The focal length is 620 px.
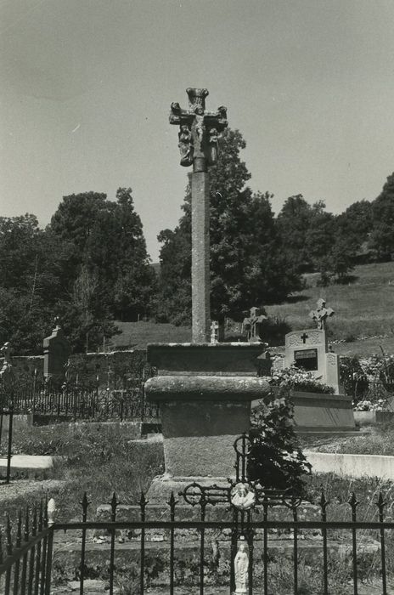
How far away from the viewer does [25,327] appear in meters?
38.4

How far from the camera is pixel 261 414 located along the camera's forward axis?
5.87m

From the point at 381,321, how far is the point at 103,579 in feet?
146

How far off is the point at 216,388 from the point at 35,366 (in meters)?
27.0

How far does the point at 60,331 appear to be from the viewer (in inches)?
1069

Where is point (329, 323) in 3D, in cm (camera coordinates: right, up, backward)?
(1005, -197, -4688)

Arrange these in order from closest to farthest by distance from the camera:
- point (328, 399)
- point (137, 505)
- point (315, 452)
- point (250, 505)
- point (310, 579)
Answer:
1. point (250, 505)
2. point (310, 579)
3. point (137, 505)
4. point (315, 452)
5. point (328, 399)

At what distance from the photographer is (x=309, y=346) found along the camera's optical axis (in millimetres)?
20625

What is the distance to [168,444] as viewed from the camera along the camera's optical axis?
5414 mm

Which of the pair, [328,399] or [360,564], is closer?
[360,564]

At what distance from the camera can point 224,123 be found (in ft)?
22.9

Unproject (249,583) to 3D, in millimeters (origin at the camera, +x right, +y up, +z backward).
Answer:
(274, -1499, -3230)

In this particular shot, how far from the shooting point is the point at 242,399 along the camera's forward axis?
17.5 ft

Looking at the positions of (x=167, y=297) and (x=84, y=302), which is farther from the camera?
(x=167, y=297)

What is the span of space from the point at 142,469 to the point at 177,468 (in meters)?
2.10

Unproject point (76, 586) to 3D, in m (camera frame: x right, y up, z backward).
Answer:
(-0.78, -1.88, -4.00)

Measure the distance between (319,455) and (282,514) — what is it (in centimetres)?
428

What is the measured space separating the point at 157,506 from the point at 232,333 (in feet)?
126

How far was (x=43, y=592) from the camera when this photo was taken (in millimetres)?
3133

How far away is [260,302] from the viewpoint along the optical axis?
2242 inches

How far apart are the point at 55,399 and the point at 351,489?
450 inches

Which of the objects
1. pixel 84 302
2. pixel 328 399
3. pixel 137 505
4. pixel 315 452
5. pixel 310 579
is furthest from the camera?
pixel 84 302

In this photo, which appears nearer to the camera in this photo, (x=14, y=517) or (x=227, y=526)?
(x=227, y=526)
